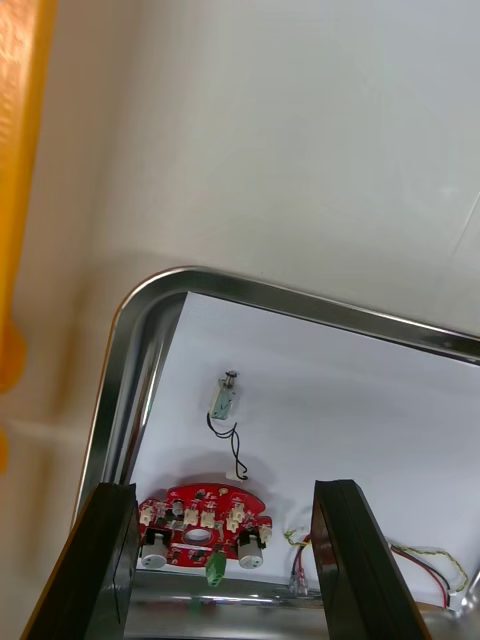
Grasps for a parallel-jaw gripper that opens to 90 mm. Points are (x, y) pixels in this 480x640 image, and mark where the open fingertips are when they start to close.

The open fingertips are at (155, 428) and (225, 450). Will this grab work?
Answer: No

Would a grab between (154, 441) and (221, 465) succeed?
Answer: No

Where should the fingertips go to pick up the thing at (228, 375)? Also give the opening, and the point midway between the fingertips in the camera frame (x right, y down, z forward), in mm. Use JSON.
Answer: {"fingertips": [[196, 383], [252, 400]], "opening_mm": 36, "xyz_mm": [-3, 49, 236]}

